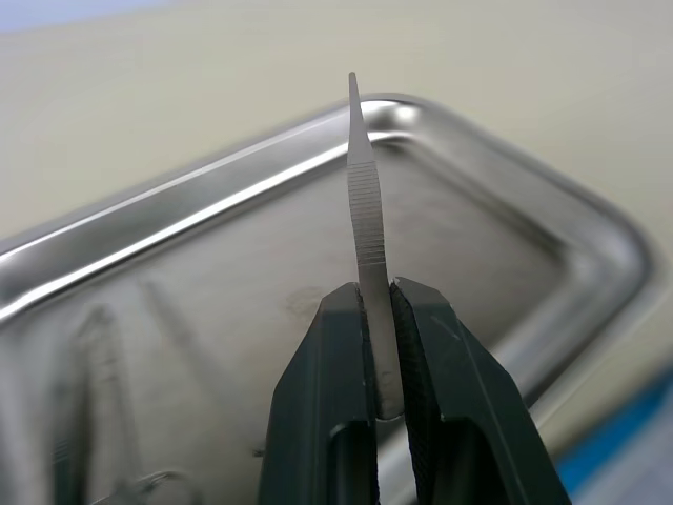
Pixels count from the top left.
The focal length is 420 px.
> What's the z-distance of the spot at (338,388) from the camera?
6.2 centimetres from the camera.
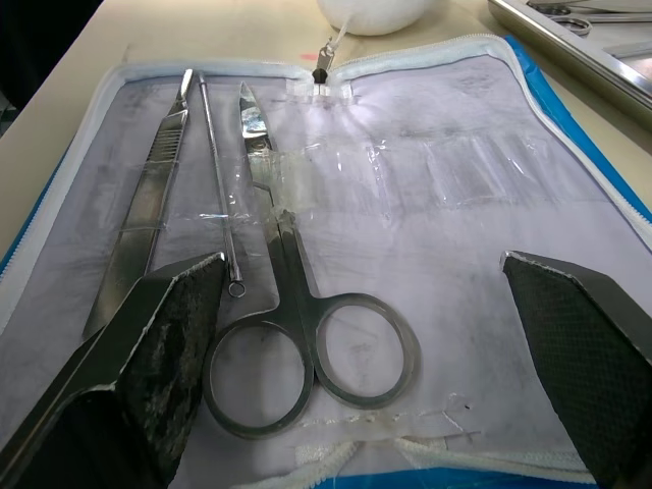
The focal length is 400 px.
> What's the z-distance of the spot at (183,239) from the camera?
11.1 centimetres from the camera.
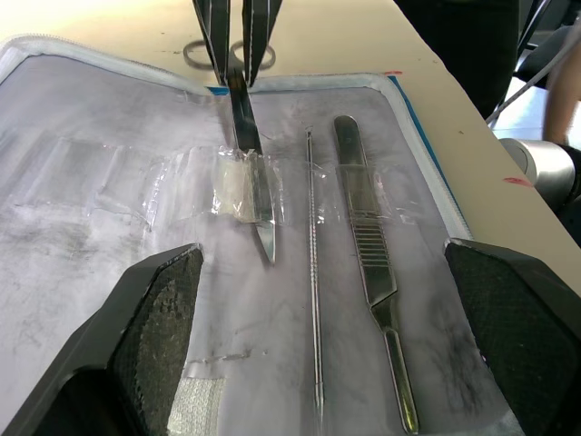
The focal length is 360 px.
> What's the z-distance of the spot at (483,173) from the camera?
14.5 centimetres from the camera.
